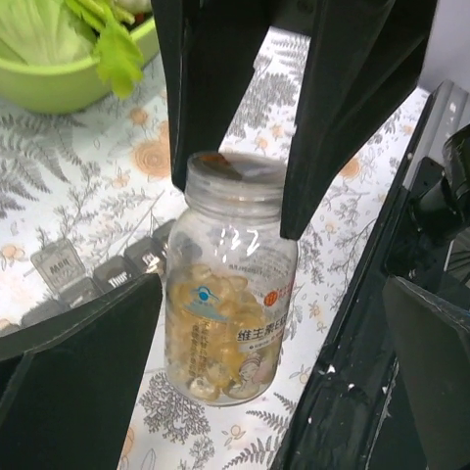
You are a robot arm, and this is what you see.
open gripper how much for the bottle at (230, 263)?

Looks like 1.8 in.

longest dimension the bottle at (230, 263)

I'd say 3.9 in.

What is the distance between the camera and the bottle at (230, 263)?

Roughly 5.0 in from the viewpoint.

